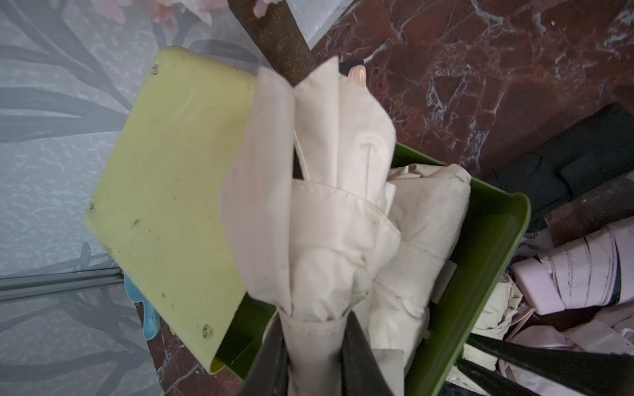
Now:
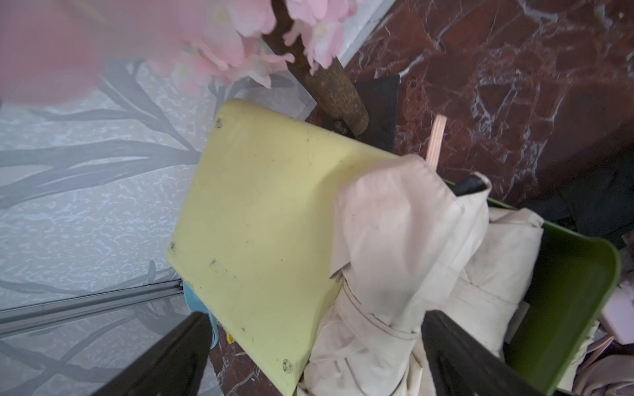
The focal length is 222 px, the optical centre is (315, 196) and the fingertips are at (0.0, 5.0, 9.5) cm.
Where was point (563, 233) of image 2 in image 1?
[488, 190]
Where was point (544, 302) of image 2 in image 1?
[469, 261]
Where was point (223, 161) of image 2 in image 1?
[156, 111]
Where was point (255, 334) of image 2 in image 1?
[176, 300]
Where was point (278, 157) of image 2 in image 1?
[216, 105]
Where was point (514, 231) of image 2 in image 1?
[443, 184]
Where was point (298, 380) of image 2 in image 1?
[219, 347]
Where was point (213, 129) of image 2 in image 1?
[148, 76]
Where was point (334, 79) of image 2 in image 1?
[291, 45]
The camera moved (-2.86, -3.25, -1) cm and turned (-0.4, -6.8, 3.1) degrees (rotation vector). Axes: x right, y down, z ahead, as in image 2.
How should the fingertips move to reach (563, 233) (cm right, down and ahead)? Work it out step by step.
Same point in image 1: (488, 190)
Lens distortion: small
With the camera's turn undone = (488, 190) rotated by (0.4, 6.8, -3.1) degrees = (534, 177)
Shift in y = 177 - 233 = -56 px
Pixels from centre = 177 - 196 = -19 px
Depth = (focal length * move down - pixels from centre * move ahead) / shift = (222 * (-3.25) - (-19) * (-1)) / (-56) = (-721.5 - 19) / (-56) = -740.5 / (-56) = 13.2 cm
Right of the camera = (x - centre x) * depth / focal length = (563 - 315) * 13.2 / 222 = 14.7 cm
Down from the camera = (y - centre y) * depth / focal length = (233 - 196) * 13.2 / 222 = 2.2 cm
Offset = (right, down, depth) - fingertips = (14.7, 2.2, 13.2) - (0.0, 5.0, 9.5) = (14.7, -2.8, 3.7) cm
Is that point where the fingertips would close? no
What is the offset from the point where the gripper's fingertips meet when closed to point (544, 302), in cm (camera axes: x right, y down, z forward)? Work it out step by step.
Same point in image 1: (469, 261)
Lens distortion: small
With the camera's turn undone = (469, 261) rotated by (0.4, 6.8, -3.1) degrees = (515, 256)
Shift in y = 256 - 302 = -46 px
Pixels from centre = 256 - 196 = 60 px
Depth = (focal length * move down - pixels from centre * move ahead) / shift = (222 * (-3.25) - 60 * (-1)) / (-46) = (-721.5 - (-60)) / (-46) = -661.5 / (-46) = 14.4 cm
Right of the camera ≈ 14.9 cm
Down from the camera ≈ 6.4 cm
Offset = (right, down, depth) - fingertips = (14.9, 6.4, 14.4) - (0.0, 5.0, 9.5) = (14.9, 1.4, 4.9) cm
Is that point where the fingertips would close? no
